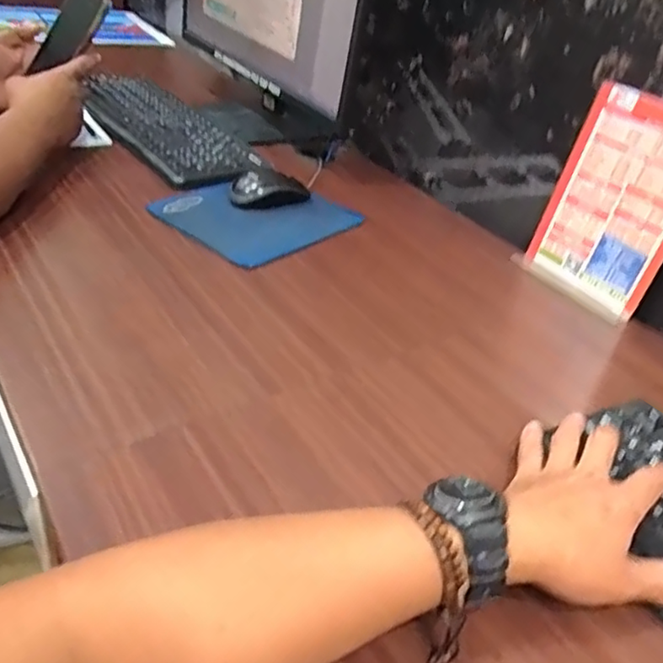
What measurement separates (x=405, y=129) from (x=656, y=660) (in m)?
0.780

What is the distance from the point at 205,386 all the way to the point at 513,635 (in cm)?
31.3

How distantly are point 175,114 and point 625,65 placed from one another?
2.067 feet

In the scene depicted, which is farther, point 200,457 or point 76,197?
point 76,197

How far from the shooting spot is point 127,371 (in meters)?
0.515

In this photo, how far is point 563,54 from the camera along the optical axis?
701 mm

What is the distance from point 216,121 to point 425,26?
0.334 m

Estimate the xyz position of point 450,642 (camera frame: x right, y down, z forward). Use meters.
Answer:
(0.062, 0.163, 0.318)

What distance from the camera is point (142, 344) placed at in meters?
0.534

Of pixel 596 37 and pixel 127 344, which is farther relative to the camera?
pixel 596 37

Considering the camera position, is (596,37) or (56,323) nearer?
(56,323)

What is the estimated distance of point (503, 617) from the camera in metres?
0.354

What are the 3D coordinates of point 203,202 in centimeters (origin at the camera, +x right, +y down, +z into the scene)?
(-15.6, -15.7, 74.2)

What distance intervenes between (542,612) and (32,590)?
10.86 inches

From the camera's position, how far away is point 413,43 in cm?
87.8

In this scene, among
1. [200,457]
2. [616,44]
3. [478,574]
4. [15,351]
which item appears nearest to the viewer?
[478,574]

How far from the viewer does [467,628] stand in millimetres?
344

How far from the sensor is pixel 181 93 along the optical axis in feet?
4.798

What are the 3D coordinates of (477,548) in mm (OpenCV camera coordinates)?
(75, 111, 312)

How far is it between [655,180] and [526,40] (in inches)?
9.53

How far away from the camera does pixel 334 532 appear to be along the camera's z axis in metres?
0.299

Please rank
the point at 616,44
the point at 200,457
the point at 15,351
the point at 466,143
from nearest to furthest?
the point at 200,457 → the point at 15,351 → the point at 616,44 → the point at 466,143

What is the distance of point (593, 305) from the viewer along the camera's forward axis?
2.335ft
